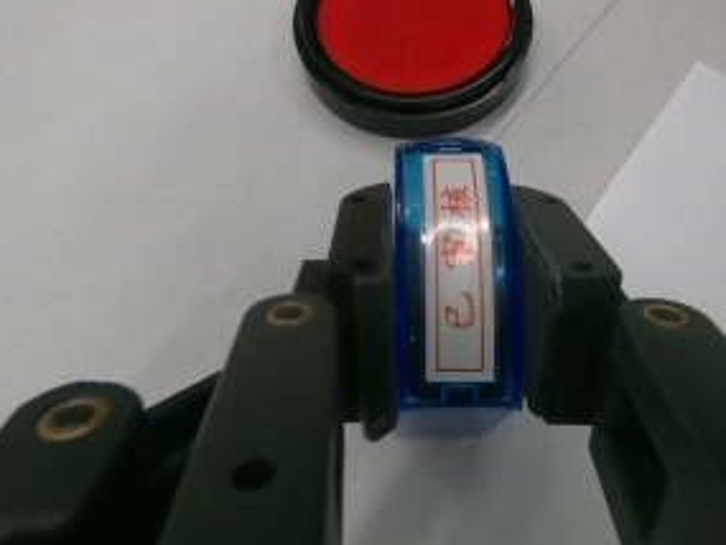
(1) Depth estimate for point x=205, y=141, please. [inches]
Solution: 6.4 in
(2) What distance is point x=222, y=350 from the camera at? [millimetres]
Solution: 141 mm
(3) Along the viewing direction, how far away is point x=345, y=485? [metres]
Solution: 0.127 m
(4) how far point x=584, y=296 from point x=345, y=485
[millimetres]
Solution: 74 mm
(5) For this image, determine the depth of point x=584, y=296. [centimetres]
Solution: 8.2 cm
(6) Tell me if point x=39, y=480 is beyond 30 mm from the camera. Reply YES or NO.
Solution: YES
